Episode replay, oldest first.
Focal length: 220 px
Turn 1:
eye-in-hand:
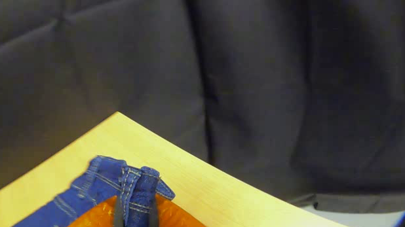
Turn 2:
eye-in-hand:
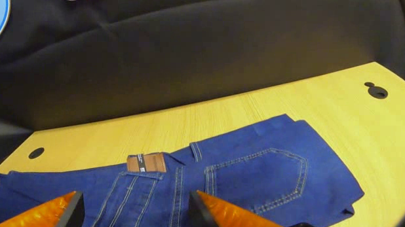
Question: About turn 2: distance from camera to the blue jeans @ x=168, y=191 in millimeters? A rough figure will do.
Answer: approx. 251 mm

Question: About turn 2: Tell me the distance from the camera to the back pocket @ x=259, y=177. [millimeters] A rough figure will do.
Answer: approx. 235 mm

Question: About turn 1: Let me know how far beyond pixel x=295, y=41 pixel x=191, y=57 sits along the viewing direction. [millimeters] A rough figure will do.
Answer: approx. 95 mm

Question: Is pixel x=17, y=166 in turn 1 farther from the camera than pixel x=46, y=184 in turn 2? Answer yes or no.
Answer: no

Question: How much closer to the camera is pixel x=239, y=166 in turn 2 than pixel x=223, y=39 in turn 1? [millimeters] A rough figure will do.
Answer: 167 mm

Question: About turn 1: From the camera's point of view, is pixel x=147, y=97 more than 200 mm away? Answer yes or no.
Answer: yes

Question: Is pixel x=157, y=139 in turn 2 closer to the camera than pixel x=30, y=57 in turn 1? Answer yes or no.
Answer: no

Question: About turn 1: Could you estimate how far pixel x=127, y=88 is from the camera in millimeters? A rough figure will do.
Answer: approx. 351 mm

